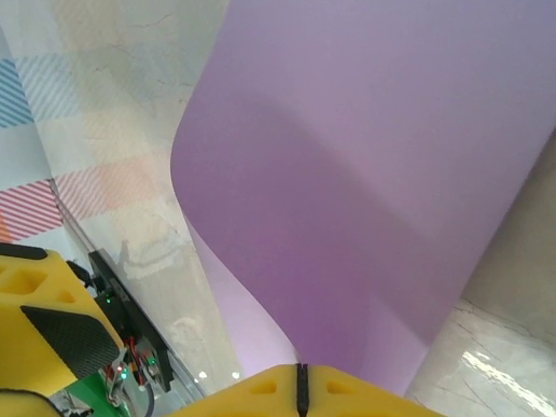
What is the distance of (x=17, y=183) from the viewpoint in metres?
0.628

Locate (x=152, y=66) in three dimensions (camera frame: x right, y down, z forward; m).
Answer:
(-0.057, -0.065, 0.200)

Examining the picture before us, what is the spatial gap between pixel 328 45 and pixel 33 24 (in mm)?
358

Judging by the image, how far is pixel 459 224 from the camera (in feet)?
0.298

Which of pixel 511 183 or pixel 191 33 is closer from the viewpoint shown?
pixel 511 183

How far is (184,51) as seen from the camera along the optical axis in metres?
0.169

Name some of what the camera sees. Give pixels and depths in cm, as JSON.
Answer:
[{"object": "sheet", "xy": [409, 162], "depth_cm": 9.7}]

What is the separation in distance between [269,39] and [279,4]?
1.0 centimetres

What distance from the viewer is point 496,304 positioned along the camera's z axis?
9.0cm

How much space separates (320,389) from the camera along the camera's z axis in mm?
76

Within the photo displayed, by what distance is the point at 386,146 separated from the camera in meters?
0.101

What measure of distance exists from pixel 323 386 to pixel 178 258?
19.9cm

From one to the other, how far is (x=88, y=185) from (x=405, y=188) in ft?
1.247

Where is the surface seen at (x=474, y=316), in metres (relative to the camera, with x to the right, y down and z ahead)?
(0.046, 0.025, 0.096)

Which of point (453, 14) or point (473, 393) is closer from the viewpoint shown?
point (453, 14)

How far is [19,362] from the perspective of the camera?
123 millimetres

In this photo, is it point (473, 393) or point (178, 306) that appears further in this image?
point (178, 306)

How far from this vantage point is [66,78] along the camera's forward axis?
34.3cm
